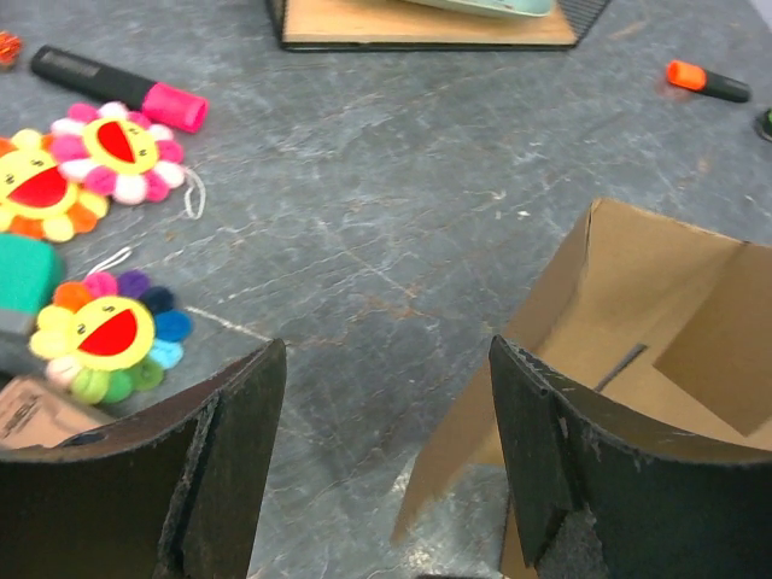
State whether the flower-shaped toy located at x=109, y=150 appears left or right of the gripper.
left
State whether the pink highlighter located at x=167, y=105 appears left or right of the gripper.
left
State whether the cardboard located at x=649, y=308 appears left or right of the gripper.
right
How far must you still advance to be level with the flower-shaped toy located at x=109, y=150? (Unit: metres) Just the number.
0.16
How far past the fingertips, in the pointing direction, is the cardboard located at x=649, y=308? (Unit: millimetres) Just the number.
37
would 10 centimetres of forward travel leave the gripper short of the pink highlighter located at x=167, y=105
yes
